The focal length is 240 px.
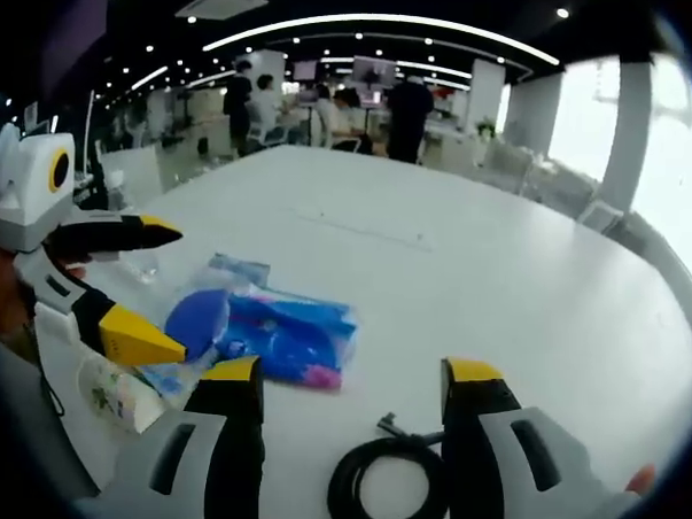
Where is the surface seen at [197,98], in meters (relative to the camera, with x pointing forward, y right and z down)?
(3.665, -3.223, -3.455)

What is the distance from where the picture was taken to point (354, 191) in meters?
0.614

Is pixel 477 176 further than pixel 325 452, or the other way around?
pixel 477 176

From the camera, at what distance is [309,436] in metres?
0.169

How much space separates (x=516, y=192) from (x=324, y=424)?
238.9 centimetres

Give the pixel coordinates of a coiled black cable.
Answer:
(385,489)

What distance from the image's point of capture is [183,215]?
0.465 m

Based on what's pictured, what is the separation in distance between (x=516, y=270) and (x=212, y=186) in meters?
0.787

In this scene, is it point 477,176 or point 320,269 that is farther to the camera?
point 477,176

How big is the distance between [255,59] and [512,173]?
551.8cm

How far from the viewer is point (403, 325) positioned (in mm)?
281

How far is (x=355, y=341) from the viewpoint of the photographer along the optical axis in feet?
0.851

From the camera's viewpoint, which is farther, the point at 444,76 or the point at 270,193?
the point at 444,76

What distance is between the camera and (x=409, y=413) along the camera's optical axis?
19.1 centimetres

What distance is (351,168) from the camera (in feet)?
2.584

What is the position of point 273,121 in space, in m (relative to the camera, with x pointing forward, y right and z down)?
(2.596, -0.911, -1.723)

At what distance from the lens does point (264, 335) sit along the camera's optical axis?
0.228 m

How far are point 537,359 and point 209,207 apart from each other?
0.687 meters

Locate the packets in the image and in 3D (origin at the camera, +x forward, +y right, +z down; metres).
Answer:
(287, 334), at (0.231, -0.059, 0.075)
